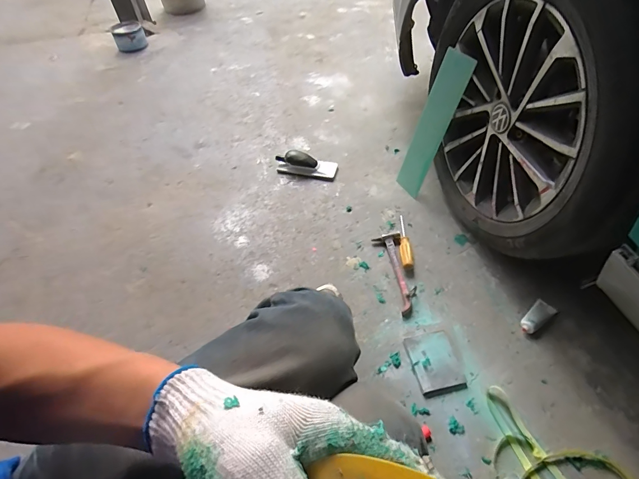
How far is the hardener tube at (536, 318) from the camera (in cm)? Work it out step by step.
Opposite edges: (548, 304), (525, 333)
True size parallel to the image plane ≈ 8.6 cm
Size in the image = √((548 - 525)² + (333 - 304)²) = 37 px
Focal length ≈ 350 px
Distance = focal length · true size / size in the image = 350 · 8.6 / 37 = 81.4 cm
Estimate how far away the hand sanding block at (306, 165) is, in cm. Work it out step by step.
Opposite edges: (275, 159), (337, 169)
True size parallel to the image plane ≈ 20.9 cm
Size in the image = √((337 - 275)² + (169 - 159)²) = 63 px
Distance = focal length · true size / size in the image = 350 · 20.9 / 63 = 116.1 cm
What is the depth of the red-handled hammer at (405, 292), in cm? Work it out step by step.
Opposite edges: (379, 236), (411, 314)
True size parallel to the image plane ≈ 21.7 cm
Size in the image = √((411 - 379)² + (314 - 236)²) = 84 px
Distance = focal length · true size / size in the image = 350 · 21.7 / 84 = 90.4 cm
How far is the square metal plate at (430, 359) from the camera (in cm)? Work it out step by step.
Opposite edges: (424, 333), (446, 392)
True size parallel to the image plane ≈ 13.8 cm
Size in the image = √((446 - 424)² + (392 - 333)²) = 63 px
Distance = focal length · true size / size in the image = 350 · 13.8 / 63 = 76.7 cm
